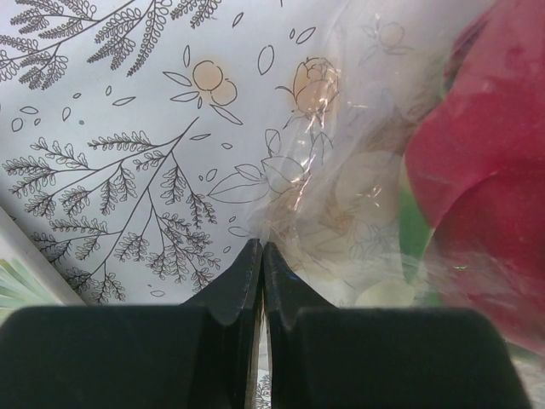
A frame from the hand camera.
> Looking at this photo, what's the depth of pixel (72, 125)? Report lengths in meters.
Approx. 0.129 m.
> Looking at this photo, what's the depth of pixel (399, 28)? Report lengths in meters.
Approx. 0.109 m.
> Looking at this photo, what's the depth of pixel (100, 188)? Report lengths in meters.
Approx. 0.141 m.
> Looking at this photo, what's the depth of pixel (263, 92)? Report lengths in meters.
Approx. 0.120 m.
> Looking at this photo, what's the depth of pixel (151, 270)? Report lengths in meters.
Approx. 0.160 m.
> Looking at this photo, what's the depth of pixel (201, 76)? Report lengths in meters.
Approx. 0.119 m.
